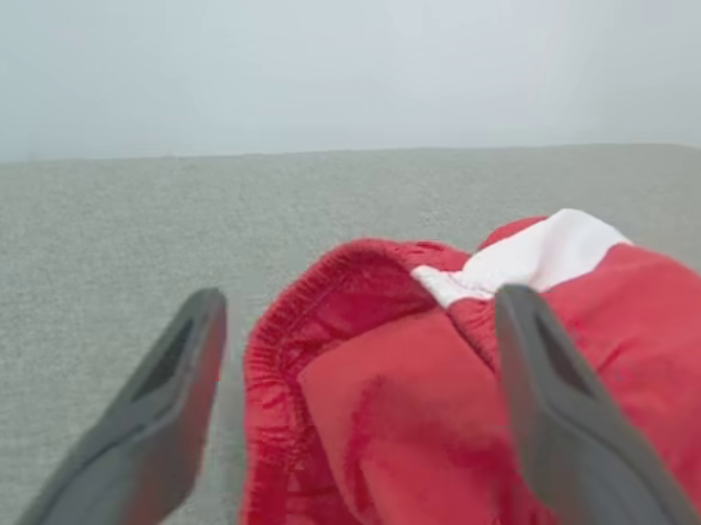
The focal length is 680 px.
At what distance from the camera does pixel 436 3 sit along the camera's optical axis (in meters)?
0.60

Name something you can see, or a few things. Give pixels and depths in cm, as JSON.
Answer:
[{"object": "garment", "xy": [408, 452], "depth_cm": 17.5}]

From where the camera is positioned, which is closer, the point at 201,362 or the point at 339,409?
the point at 201,362

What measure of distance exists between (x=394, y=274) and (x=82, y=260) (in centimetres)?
15.2

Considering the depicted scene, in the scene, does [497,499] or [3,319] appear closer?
[497,499]

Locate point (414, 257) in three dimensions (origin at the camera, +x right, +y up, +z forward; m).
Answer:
(0.020, 0.001, 0.199)

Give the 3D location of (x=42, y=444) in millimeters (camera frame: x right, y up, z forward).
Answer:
(-94, -56, 203)

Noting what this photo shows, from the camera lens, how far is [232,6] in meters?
0.53

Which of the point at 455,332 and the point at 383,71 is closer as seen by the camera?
the point at 455,332

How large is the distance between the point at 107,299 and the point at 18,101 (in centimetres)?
31.0

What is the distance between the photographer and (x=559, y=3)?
25.86 inches

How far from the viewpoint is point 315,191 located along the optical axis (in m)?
0.38

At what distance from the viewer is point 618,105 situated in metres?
0.76

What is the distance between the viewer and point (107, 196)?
0.34 meters

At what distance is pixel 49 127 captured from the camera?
519 millimetres

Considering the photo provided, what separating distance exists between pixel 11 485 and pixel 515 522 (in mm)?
141

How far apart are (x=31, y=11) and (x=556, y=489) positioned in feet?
1.67

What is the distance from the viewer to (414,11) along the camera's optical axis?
59.7 centimetres
